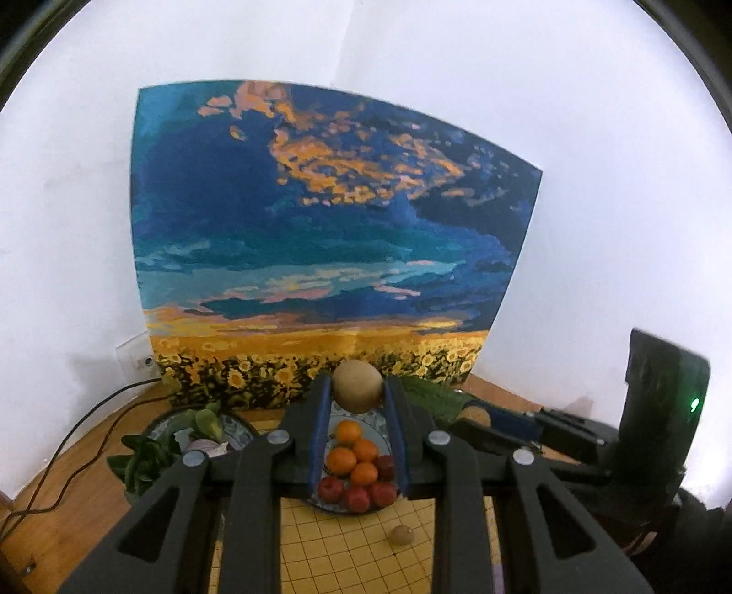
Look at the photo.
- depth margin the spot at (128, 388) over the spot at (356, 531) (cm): 3.9
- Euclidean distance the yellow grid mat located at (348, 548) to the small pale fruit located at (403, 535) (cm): 6.2
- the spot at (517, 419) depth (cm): 15.4
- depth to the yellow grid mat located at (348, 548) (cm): 22.5
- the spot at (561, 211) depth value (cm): 32.2
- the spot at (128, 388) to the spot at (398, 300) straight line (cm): 38.9
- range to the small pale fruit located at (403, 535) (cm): 23.1
